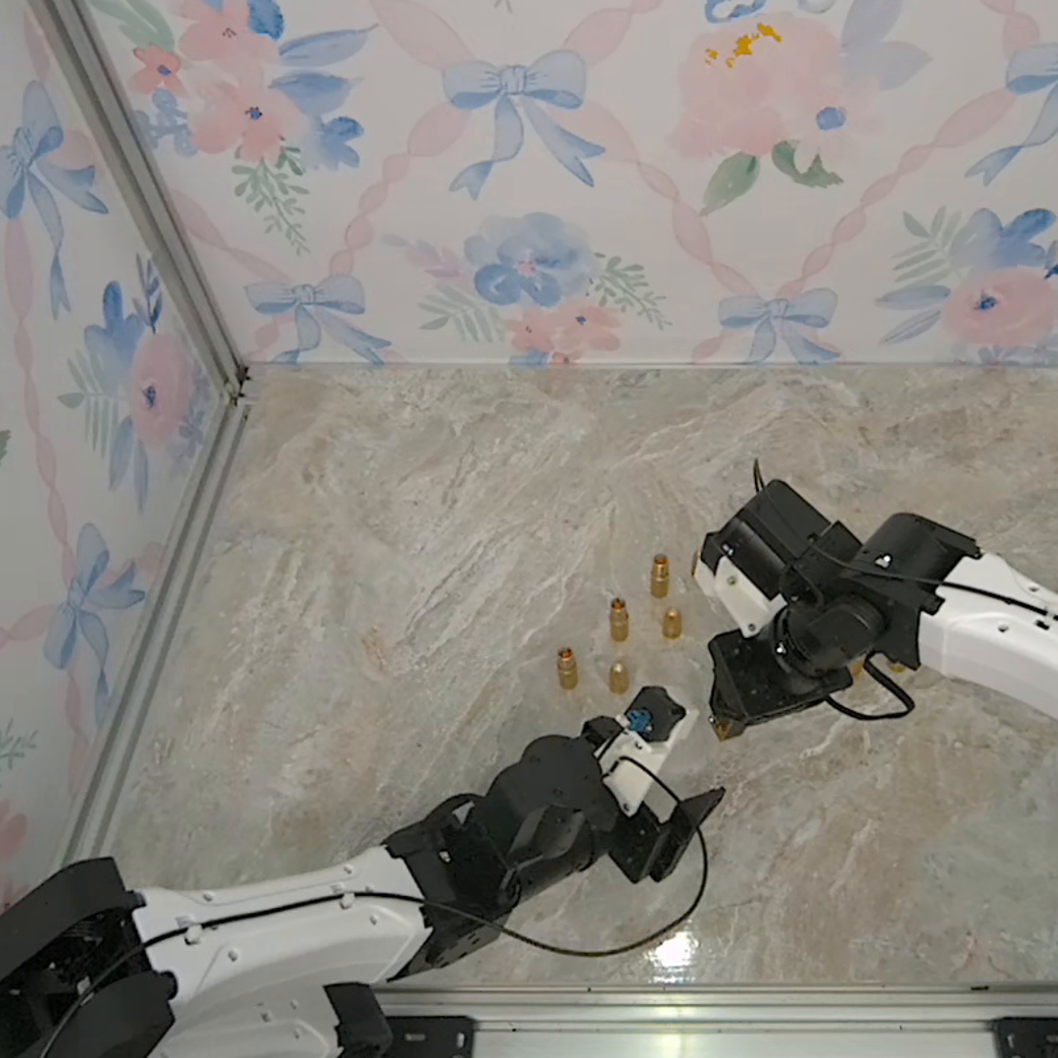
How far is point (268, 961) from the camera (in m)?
0.502
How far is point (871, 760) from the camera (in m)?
0.919
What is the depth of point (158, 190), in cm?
105.0
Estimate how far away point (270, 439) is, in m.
1.171
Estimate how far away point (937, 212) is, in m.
1.101
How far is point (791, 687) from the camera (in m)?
0.699
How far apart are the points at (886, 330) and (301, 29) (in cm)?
73.6
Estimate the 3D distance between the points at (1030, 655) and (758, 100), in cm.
67.9
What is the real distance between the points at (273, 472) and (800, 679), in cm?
71.6
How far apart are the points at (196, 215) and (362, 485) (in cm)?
34.9
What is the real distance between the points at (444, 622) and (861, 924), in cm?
48.5
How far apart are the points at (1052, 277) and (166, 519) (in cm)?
108.1
